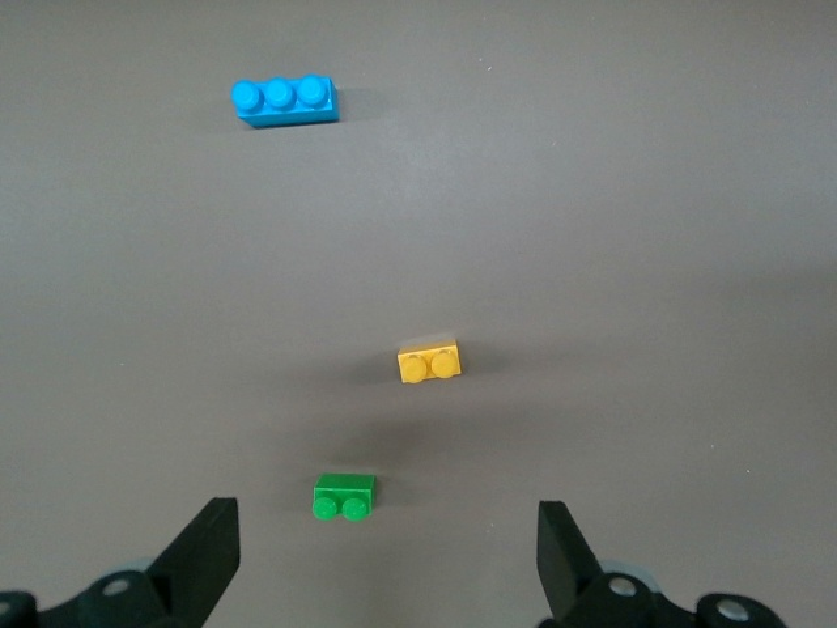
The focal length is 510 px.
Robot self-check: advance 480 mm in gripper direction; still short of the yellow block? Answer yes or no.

No

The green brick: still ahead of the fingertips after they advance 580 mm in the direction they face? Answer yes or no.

No

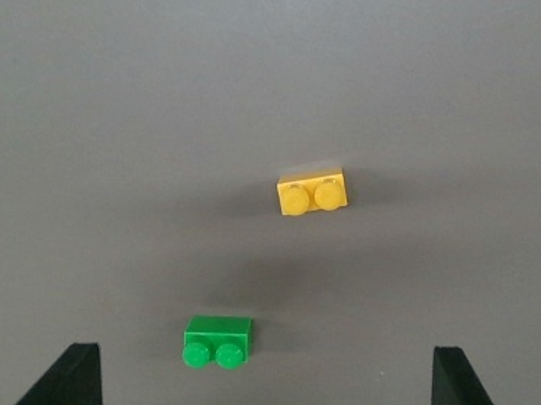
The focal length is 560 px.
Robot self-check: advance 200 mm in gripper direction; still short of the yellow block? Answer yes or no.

Yes

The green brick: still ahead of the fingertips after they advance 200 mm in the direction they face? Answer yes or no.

Yes

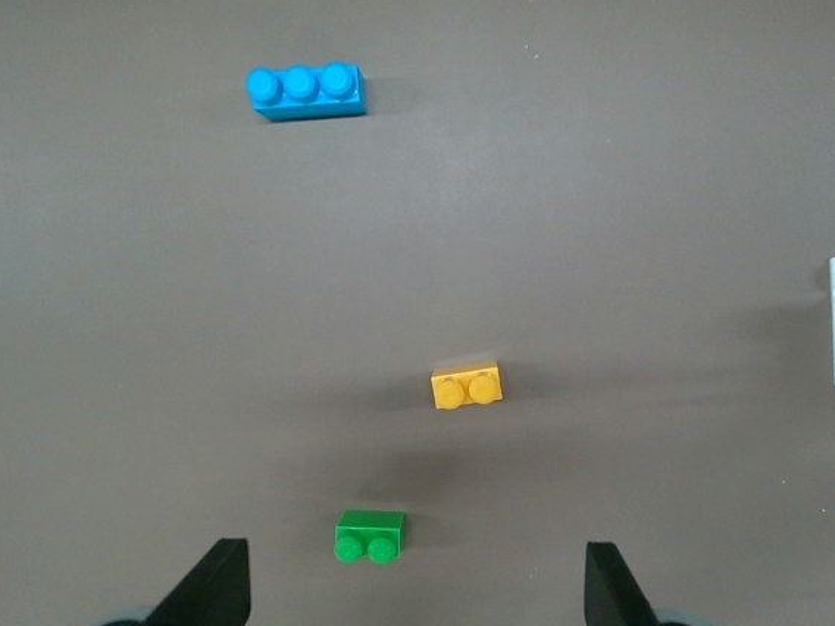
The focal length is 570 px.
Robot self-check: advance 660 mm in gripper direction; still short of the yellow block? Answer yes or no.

No

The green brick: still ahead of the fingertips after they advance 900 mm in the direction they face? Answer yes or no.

No

